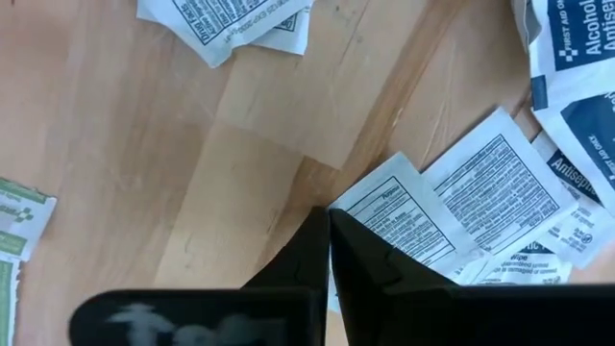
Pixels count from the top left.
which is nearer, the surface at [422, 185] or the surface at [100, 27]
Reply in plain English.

The surface at [100, 27] is nearer the lens.

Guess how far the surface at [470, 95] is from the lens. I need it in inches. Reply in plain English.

3.9in from the camera.

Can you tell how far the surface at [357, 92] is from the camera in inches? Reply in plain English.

3.8in, roughly.

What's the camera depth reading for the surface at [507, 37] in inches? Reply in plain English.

It's 3.7in away.

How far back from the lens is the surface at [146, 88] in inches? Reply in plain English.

Estimated at 3.6in.

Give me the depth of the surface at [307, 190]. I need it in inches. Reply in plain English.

Estimated at 4.2in.

